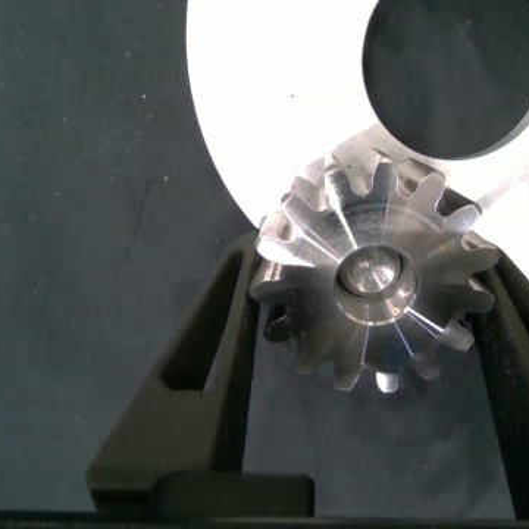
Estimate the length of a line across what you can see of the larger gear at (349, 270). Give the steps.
Real span ~ 4.5 cm
Endpoints: (265, 262), (481, 285)
Span in pixels = sqrt((481 - 265)**2 + (285 - 262)**2) = 217 px
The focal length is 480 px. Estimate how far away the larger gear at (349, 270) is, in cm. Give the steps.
Depth = focal length * real span / span in pixels = 480 * 4.5 / 217 = 10.0 cm
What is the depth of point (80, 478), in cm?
16.1
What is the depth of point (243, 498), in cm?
6.2
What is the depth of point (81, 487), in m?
0.163
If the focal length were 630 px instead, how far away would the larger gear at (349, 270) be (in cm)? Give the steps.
Depth = focal length * real span / span in pixels = 630 * 4.5 / 217 = 13.1 cm
